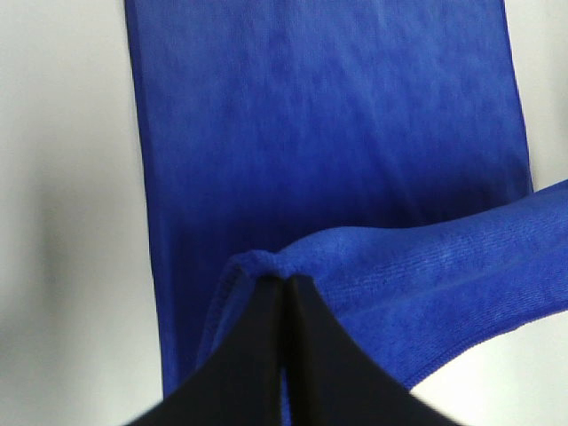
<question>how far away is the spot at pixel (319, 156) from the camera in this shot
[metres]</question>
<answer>The spot at pixel (319, 156) appears at a camera distance of 0.275 m.</answer>
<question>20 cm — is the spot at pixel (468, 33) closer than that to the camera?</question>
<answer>no</answer>
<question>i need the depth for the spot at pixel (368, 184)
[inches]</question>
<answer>Looking through the camera, the spot at pixel (368, 184) is about 11.5 in away.</answer>
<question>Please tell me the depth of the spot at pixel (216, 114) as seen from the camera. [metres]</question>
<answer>From where the picture was taken, the spot at pixel (216, 114) is about 0.244 m away.</answer>
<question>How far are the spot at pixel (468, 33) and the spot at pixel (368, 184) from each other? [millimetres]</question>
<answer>As the crow flies, the spot at pixel (468, 33) to the spot at pixel (368, 184) is 174 mm.</answer>
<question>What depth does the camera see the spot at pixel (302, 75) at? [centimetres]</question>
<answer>The spot at pixel (302, 75) appears at a camera distance of 27.5 cm.</answer>
